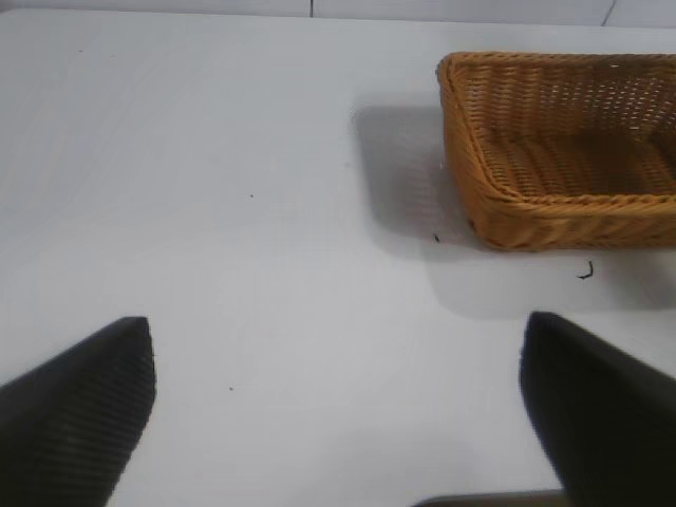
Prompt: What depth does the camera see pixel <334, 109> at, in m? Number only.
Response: 0.576

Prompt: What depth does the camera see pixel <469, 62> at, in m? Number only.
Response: 0.502

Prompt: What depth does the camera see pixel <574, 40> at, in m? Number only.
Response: 0.705

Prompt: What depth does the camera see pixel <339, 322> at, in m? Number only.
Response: 0.410

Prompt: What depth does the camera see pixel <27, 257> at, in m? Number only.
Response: 0.431

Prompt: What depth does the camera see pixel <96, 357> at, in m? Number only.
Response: 0.100

